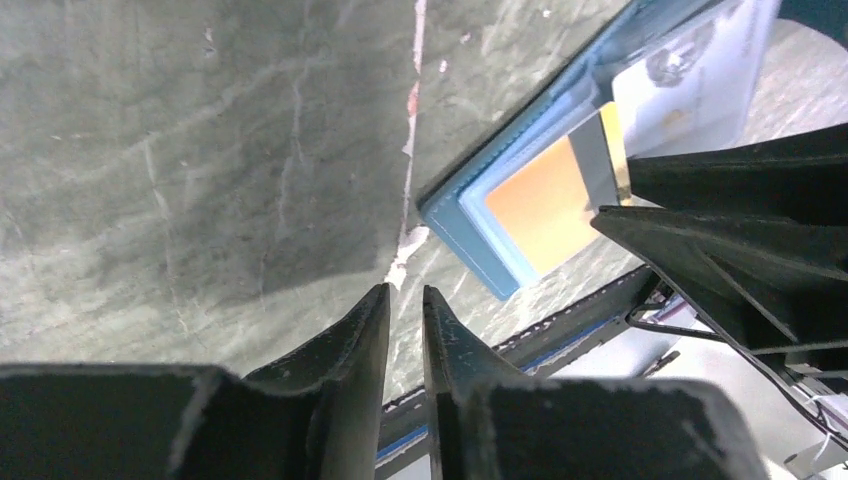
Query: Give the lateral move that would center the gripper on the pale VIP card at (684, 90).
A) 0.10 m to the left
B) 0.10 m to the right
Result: B
